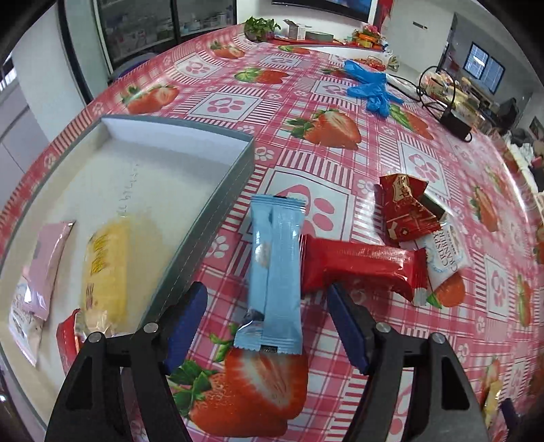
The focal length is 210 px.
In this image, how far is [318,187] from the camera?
16.3cm

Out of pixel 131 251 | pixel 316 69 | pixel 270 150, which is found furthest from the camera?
pixel 316 69

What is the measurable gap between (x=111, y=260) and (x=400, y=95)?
0.510 meters

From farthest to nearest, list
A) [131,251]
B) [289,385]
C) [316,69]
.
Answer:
[316,69] → [131,251] → [289,385]

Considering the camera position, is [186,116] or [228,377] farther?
[186,116]

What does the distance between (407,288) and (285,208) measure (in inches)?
3.73

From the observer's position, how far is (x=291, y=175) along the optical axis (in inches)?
6.60

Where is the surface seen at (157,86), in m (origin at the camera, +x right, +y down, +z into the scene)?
(-0.177, -0.216, 0.243)

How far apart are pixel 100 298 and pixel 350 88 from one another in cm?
37.4

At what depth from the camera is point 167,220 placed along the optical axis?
13.7cm

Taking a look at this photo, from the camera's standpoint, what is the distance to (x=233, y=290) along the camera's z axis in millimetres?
120

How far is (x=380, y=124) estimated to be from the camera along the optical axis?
0.230 meters

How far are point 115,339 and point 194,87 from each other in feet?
1.089

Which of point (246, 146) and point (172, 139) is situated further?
point (172, 139)

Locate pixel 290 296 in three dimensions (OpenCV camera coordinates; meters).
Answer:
(0.010, 0.040, 0.107)

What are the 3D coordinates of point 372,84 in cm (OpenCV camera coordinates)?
(16.6, -22.7, 26.2)

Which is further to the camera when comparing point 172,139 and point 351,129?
point 351,129

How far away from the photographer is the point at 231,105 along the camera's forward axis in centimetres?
22.7

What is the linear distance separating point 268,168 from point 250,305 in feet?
0.365

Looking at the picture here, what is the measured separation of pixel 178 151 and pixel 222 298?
13.6cm

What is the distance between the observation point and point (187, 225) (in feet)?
0.449

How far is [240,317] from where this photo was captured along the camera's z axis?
0.112 meters

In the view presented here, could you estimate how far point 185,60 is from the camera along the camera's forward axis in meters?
0.276
